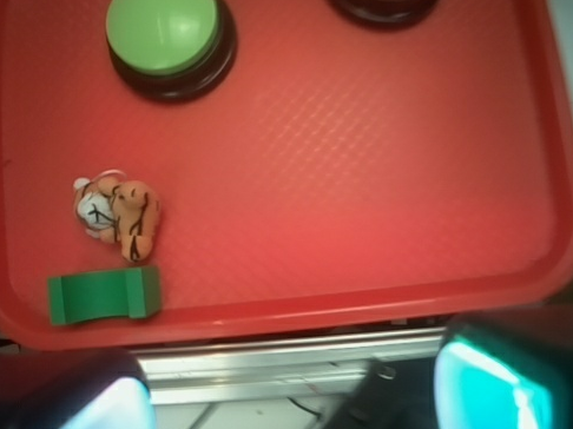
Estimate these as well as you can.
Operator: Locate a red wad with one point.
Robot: not visible
Operator: Point to the tray.
Robot: <410, 182>
Operator: Tell me how far into the scene the green block sits, measured from the camera. Roughly is fine.
Robot: 236mm
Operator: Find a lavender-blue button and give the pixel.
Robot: not found
Operator: how about the green button, is it farther than 180mm from the camera
Robot: yes
Operator: Now find how far the tiger plush @ <119, 217> is from pixel <473, 120>. Roughly is fine.
Robot: 241mm
